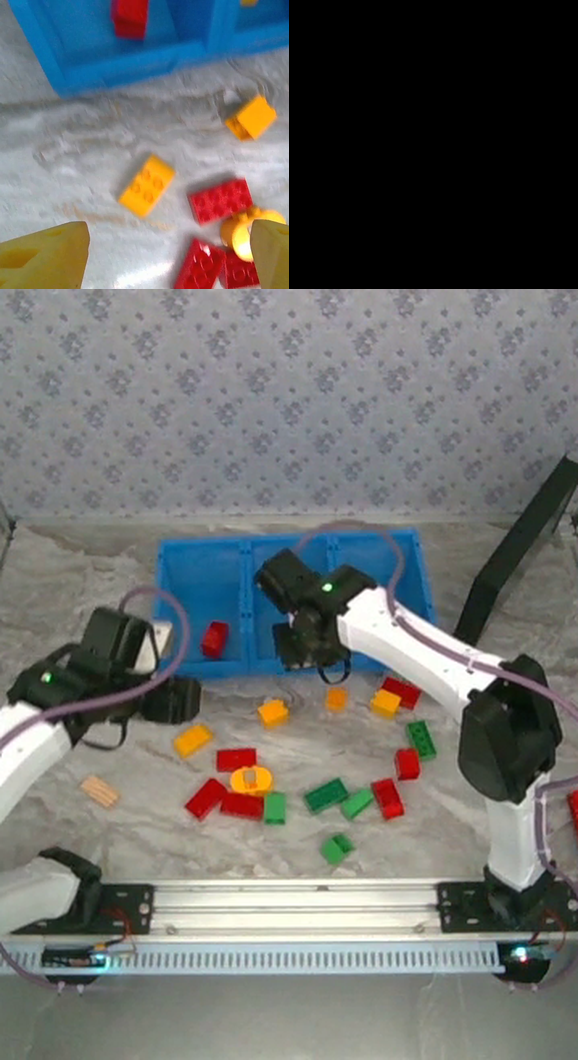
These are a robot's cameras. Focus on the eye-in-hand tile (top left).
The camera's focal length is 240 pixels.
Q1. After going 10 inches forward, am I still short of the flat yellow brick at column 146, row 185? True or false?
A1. False

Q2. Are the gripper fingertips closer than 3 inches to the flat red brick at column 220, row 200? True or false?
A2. False

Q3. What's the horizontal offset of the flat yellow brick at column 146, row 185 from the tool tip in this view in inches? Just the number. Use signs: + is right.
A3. -0.9

